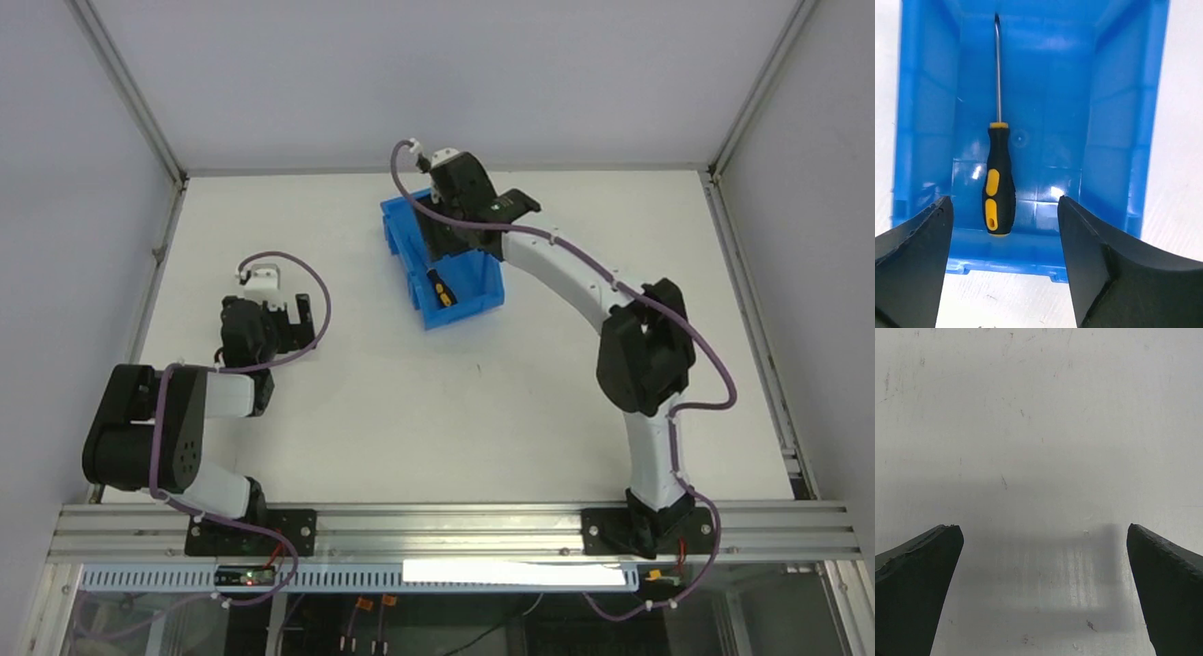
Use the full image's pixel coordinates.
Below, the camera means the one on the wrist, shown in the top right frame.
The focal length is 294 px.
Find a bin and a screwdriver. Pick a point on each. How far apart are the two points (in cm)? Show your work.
Bin: pixel (923, 137), depth ≈ 19.0 cm
Screwdriver: pixel (999, 181), depth ≈ 25.7 cm
Offset across the image ≈ 5.7 cm
Depth offset = 25.7 - 19.0 = 6.7 cm
Total distance = √(offset across the image² + depth offset²) = √(5.7² + 6.7²) = 8.8 cm
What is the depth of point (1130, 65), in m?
0.190
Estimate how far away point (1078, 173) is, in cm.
28.4
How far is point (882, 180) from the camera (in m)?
0.288
